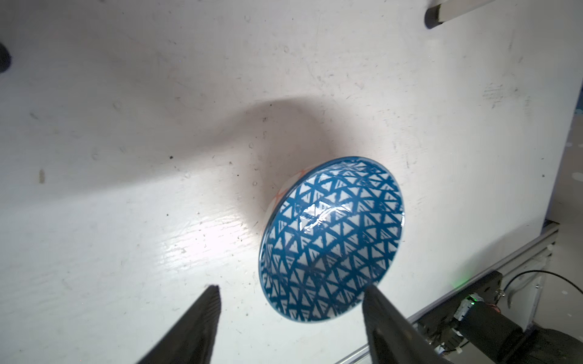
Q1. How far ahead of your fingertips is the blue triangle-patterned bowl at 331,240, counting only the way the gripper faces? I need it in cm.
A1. 8.3cm or so.

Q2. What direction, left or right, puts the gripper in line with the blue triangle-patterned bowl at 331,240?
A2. I'm going with right.

